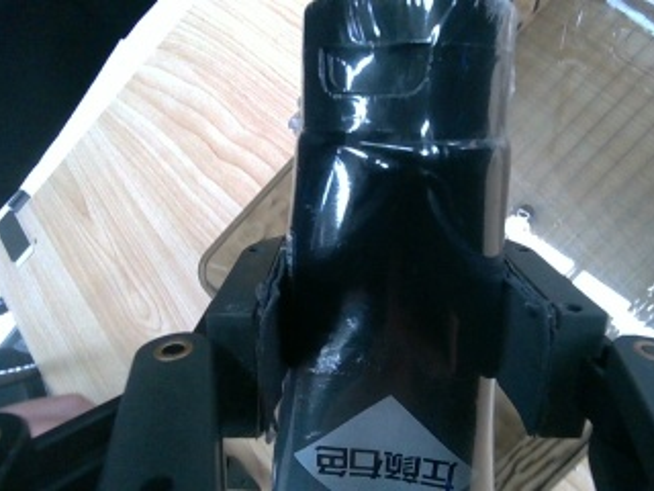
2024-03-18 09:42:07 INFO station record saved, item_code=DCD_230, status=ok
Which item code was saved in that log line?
The item code saved was DCD_230.
Work out how far the white diamond label at (385, 451) is from the surface at (593, 185).
198 mm
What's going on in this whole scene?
Two black gripper jaws are clamped around a glossy, plastic-wrapped black container with a pale label printed with dark characters. Behind it are a light wood-grain surface and a brownish see-through tray or box that catches bright reflections.
Along the viewing direction, how far away is the surface at (432, 50)?
70 mm
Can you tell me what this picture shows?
A black robotic gripper is holding a shiny black bottle-shaped item in clear plastic wrap above a light wooden surface.
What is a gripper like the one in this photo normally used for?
Grasping and moving objects
